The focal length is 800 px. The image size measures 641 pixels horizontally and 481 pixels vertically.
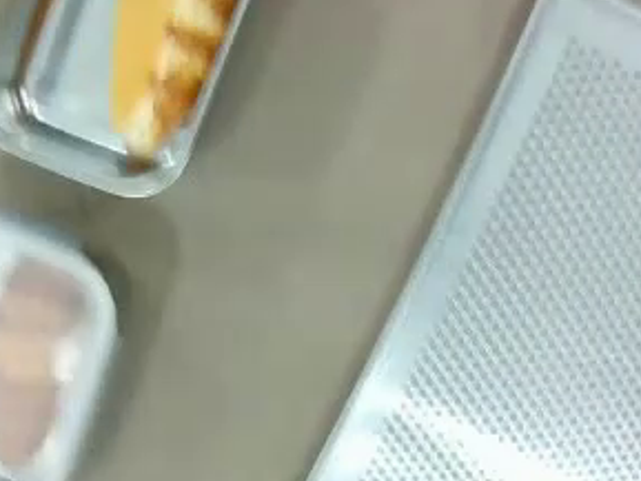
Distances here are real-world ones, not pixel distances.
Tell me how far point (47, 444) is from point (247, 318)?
14.1 centimetres

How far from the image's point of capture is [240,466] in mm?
474

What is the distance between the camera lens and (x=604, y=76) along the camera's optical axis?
421mm

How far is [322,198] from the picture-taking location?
0.445 metres

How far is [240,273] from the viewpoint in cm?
45.4

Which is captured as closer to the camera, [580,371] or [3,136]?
[3,136]

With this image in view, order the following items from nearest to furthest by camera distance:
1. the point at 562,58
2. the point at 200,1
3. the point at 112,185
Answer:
the point at 200,1 < the point at 112,185 < the point at 562,58

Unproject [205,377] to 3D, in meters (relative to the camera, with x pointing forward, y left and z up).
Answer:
(0.466, 0.068, -0.081)

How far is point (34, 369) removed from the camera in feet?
1.390

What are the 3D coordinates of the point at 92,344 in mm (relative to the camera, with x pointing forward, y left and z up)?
(402, 118, -53)

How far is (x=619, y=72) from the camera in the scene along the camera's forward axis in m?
0.420

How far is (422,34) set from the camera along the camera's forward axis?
42.6cm

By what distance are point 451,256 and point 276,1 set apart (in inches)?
6.67

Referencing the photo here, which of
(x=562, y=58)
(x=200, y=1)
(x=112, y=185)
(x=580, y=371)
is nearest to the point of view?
(x=200, y=1)

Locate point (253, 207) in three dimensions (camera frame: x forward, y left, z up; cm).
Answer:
(44.8, 3.7, 1.9)

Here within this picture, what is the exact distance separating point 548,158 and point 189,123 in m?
0.194

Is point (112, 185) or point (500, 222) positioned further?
point (500, 222)

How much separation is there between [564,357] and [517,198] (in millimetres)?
97

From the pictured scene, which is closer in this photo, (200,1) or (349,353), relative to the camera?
(200,1)

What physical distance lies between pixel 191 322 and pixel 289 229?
0.079m

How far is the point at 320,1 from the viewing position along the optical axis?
0.426 metres

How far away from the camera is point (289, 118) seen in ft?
1.438

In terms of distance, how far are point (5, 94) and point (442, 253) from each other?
0.855 feet
